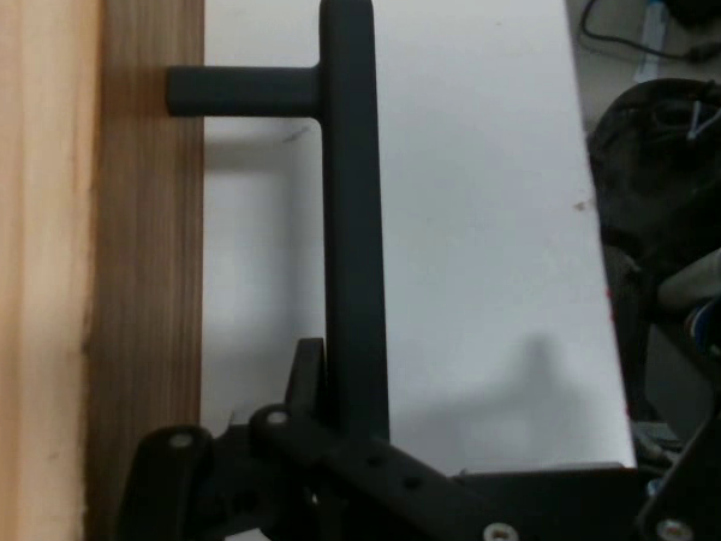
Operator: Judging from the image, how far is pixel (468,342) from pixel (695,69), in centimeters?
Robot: I'd say 76.1 centimeters.
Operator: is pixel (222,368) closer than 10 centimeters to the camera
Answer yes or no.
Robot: No.
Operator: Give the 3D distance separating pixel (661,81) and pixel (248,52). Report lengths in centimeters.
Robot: Close to 56.9 centimeters.
